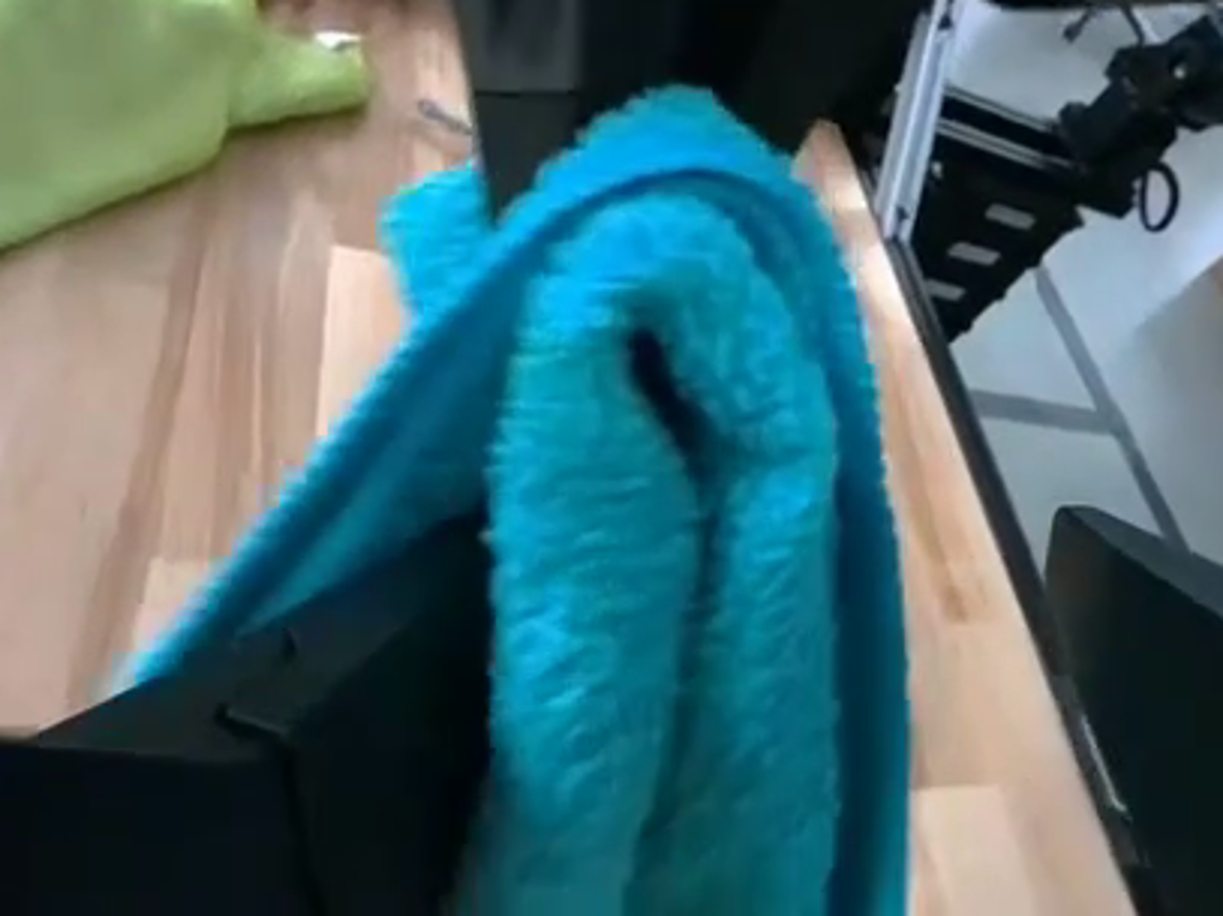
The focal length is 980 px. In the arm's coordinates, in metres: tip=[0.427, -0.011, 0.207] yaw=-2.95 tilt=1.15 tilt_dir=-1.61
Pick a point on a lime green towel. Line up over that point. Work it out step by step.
Lime green towel: at (13, 61)
Where the gripper would land: below the picture
Error right in the picture: about -0.186 m
Error up in the picture: about 0.231 m
Picture right, in the arm's axes = (cos(yaw), sin(yaw)) = (cos(-2.95), sin(-2.95)) = (-0.982, -0.190)
Picture up, in the arm's axes = (-sin(yaw), cos(yaw)) = (0.190, -0.982)
Move = error right * picture right + error up * picture up = -0.186 * (-0.982, -0.190) + 0.231 * (0.190, -0.982) = (0.227, -0.192) m
Goal = tip + move = (0.427, -0.011) + (0.227, -0.192) = (0.654, -0.203) m
Distance to move = sqrt(0.227^2 + (-0.192)^2) = 0.297 m
Already lined up (within 0.02 m)? 0.297 >= 0.02, so no
